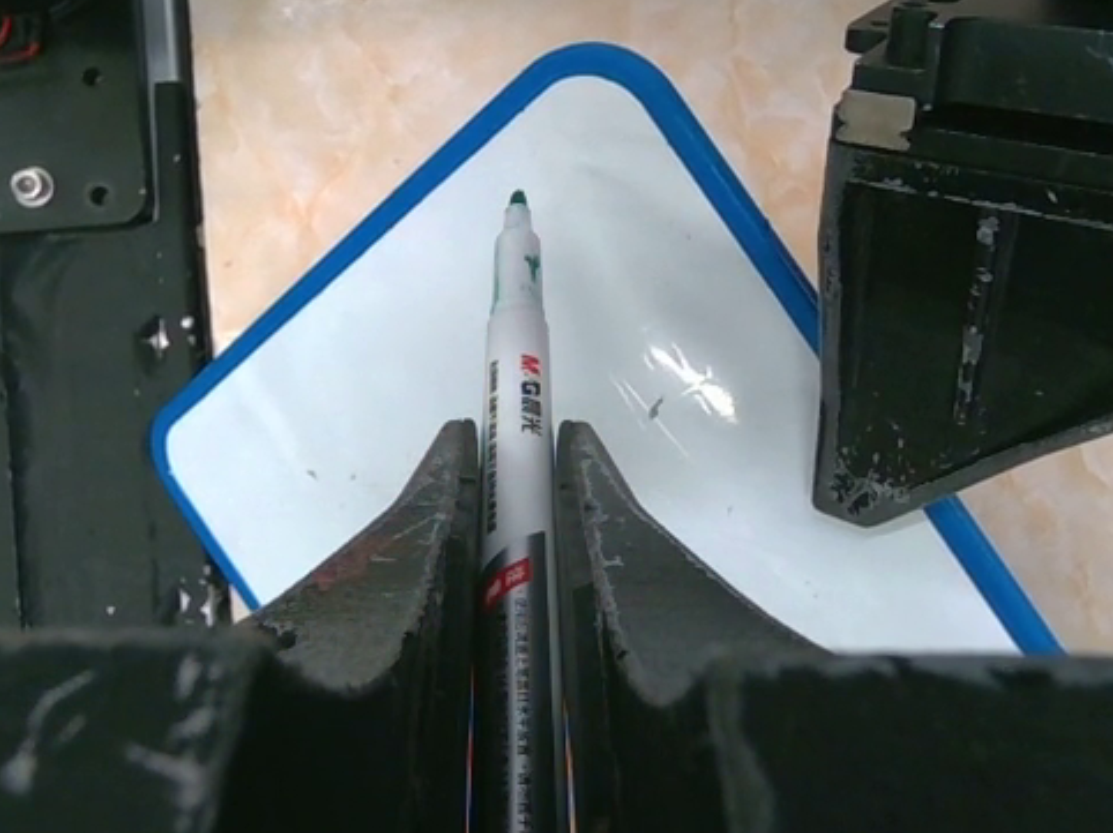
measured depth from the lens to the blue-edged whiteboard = 0.21 m.
